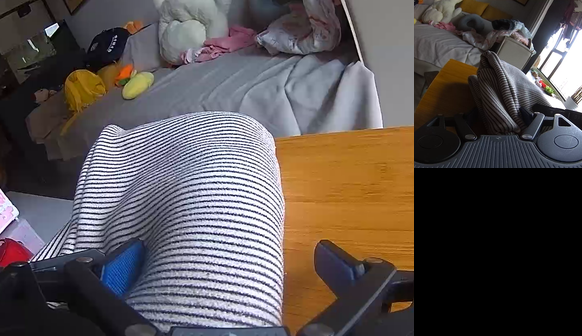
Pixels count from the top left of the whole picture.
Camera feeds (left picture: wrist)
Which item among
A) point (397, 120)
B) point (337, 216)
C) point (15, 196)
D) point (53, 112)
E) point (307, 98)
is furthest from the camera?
point (53, 112)

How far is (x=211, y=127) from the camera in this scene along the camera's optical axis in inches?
8.27

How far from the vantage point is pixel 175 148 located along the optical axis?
0.664ft

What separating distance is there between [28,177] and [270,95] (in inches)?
93.60

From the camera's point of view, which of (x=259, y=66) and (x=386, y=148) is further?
(x=259, y=66)

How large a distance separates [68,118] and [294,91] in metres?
1.688

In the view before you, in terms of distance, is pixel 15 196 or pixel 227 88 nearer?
pixel 227 88

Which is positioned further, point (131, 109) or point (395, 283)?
point (131, 109)

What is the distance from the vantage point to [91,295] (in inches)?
2.75

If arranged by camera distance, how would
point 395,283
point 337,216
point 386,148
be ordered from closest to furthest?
point 395,283 → point 337,216 → point 386,148

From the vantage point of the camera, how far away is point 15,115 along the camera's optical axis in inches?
81.20

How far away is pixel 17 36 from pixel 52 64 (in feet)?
1.977

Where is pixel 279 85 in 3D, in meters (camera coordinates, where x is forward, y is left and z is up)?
(0.680, -0.168, 0.196)

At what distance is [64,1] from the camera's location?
2.235 metres

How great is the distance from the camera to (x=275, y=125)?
728 mm

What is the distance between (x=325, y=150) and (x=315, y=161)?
1.5 centimetres

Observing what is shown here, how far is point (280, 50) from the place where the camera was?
76.1 centimetres

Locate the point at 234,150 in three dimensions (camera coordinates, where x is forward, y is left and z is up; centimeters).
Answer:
(17.7, -1.6, 1.0)

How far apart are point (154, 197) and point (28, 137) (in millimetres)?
2435

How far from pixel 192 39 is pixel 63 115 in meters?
1.227

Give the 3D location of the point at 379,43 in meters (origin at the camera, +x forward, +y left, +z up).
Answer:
(0.472, -0.323, 0.240)

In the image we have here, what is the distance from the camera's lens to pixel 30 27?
2344 millimetres

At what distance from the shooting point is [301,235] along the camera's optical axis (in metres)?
0.177
